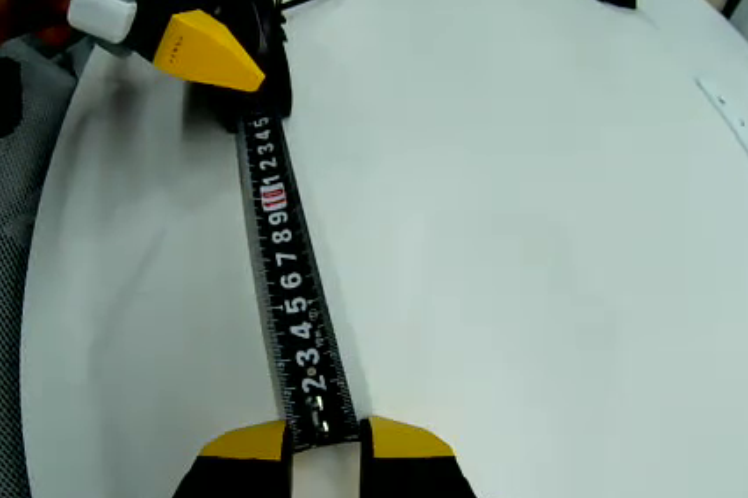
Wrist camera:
Would the tape measure make it through a 0.94 cm-wide passage? Return a boolean.
False
Find the depth of the tape measure.
11.3 cm
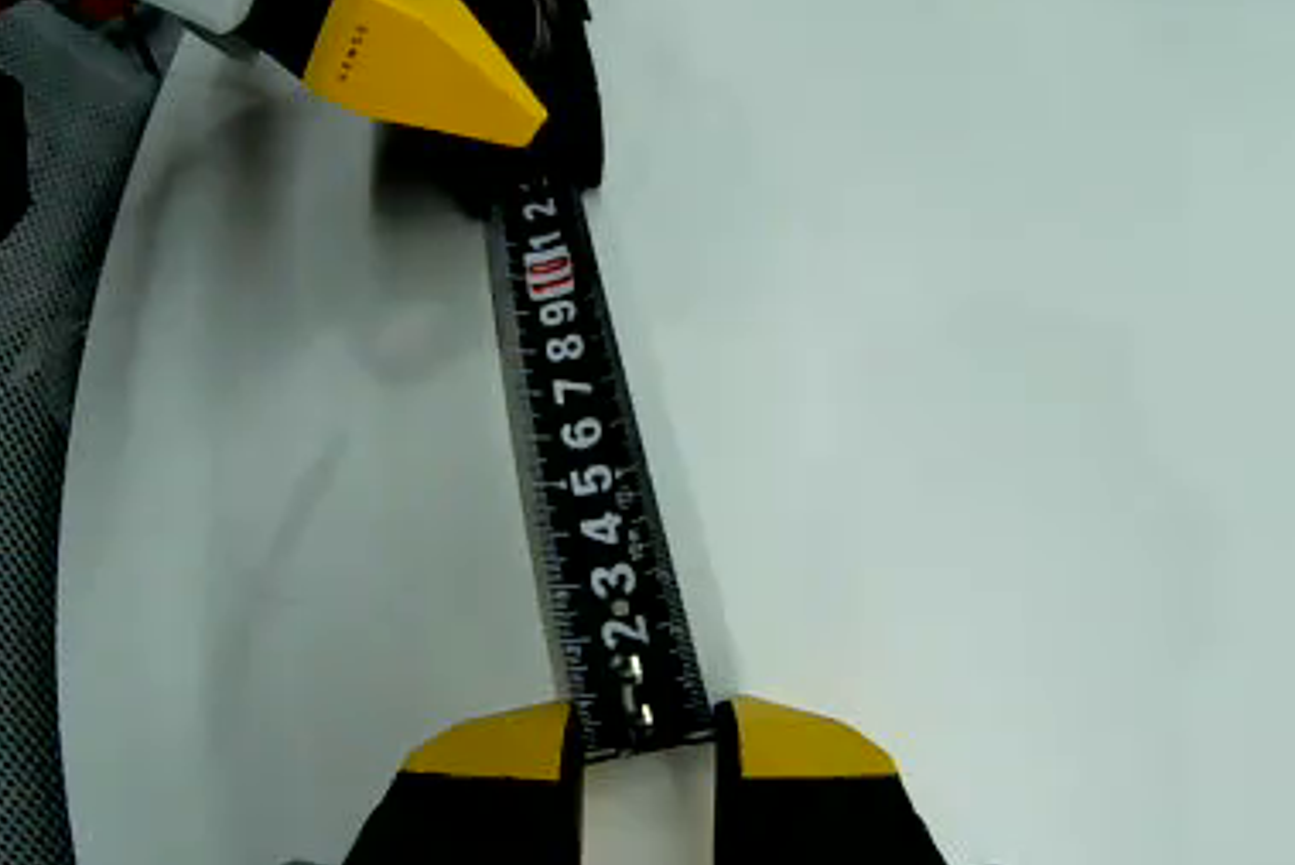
Find the depth of the tape measure.
11.3 cm
